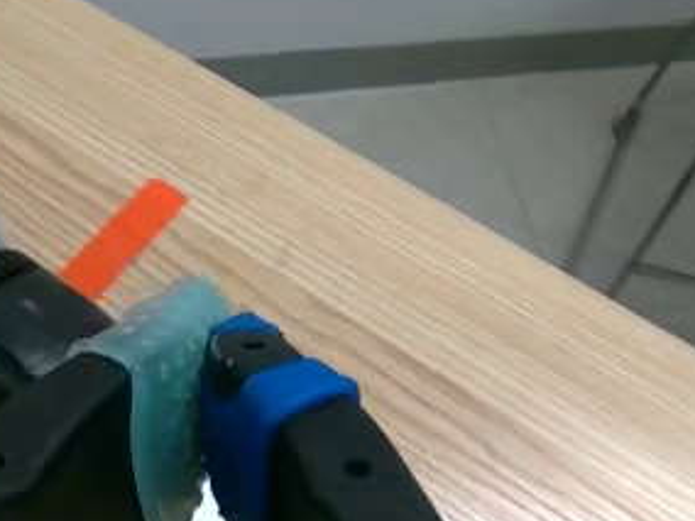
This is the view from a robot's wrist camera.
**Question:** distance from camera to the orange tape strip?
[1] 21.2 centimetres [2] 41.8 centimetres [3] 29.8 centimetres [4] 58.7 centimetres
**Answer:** 2

